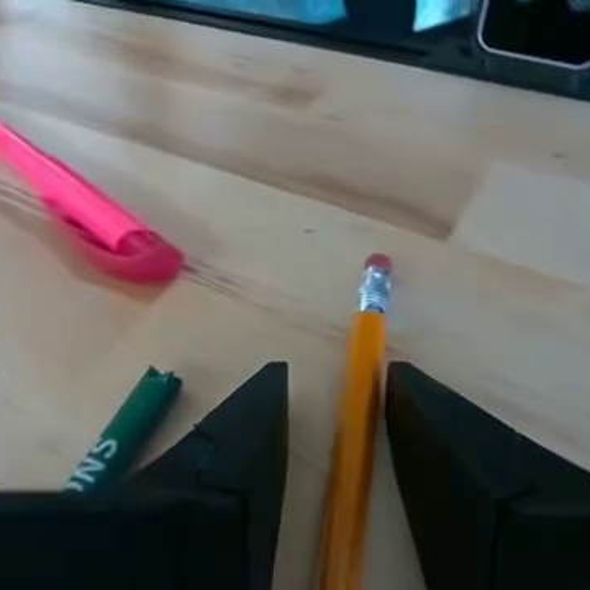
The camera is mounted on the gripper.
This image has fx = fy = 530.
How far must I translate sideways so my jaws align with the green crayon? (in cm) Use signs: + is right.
-4

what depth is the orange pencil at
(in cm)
10

